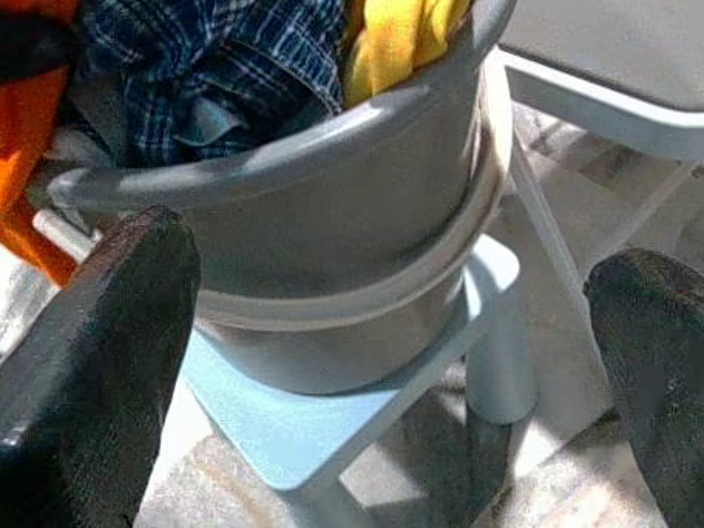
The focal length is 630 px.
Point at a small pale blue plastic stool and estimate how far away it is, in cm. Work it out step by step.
Pixel: (300, 442)
Edge pixels: (258, 475), (518, 289)
Size in pixels = √((518 - 258)² + (475 - 289)²) = 320 px
True size ≈ 28.3 cm
Distance = focal length · true size / size in pixels = 630 · 28.3 / 320 = 55.7 cm
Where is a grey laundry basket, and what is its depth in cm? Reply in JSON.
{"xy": [317, 212], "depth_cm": 29.2}
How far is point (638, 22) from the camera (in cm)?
53.9
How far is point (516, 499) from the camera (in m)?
0.74
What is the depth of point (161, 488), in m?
0.84
